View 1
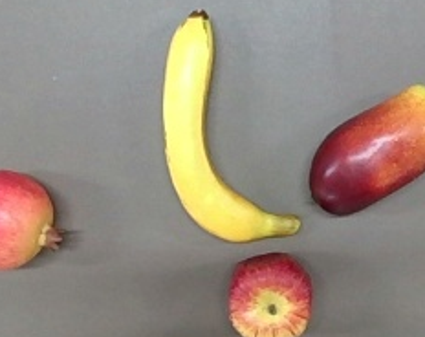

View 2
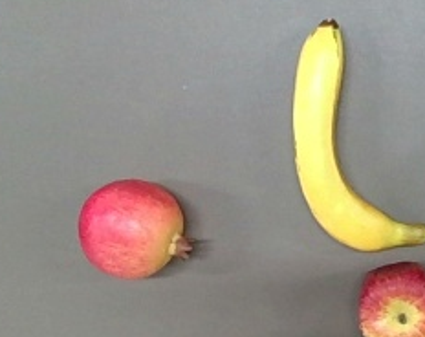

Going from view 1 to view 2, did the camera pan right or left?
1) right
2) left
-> 2
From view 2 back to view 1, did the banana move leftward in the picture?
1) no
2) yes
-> 2
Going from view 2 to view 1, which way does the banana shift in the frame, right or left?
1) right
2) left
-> 2
